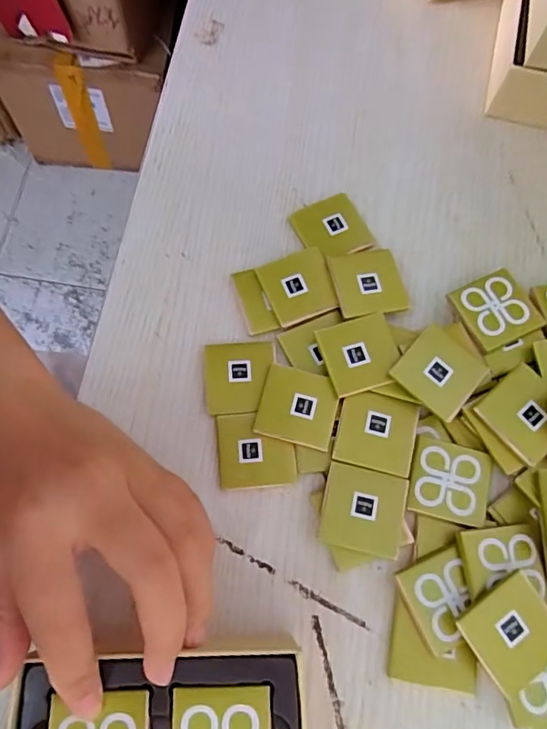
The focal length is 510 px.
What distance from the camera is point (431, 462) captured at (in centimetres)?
23.7

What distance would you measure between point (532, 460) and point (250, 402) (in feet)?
0.432

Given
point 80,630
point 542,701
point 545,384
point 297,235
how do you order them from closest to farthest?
point 80,630 < point 542,701 < point 545,384 < point 297,235

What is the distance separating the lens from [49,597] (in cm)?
16.1

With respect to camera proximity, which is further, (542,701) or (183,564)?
(542,701)

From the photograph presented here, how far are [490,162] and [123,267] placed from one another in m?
0.221

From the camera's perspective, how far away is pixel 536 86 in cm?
29.8

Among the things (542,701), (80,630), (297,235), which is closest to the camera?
(80,630)

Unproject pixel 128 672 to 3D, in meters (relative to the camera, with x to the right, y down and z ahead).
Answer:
(-0.054, 0.114, 0.182)

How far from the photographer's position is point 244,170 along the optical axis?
30.4cm

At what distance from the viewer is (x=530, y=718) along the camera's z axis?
0.205 m

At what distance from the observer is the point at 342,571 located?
22.8 cm

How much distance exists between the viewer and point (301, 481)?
23.8 cm

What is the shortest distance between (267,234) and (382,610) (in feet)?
0.654

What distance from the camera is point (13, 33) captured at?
2.977 ft

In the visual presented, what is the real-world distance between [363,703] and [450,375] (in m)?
0.149

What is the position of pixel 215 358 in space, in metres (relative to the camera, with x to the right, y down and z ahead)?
(-0.029, -0.002, 0.256)

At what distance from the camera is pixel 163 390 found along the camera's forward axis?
0.252m

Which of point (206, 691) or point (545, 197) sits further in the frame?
point (545, 197)

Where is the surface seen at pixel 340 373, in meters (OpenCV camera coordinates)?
(0.032, 0.005, 0.249)

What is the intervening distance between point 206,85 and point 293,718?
13.23 inches

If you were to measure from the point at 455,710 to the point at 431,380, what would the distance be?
14.1 centimetres

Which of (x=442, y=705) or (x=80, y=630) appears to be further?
(x=442, y=705)
